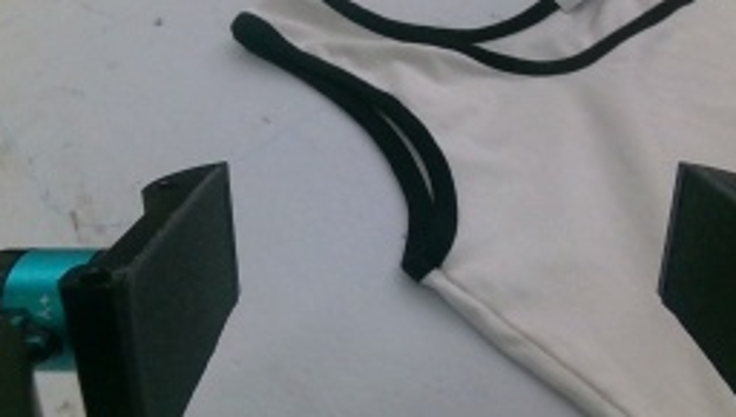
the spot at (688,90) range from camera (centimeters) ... 26.6
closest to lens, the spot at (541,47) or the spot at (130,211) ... spot at (130,211)
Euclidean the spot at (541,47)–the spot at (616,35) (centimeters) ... 3.7
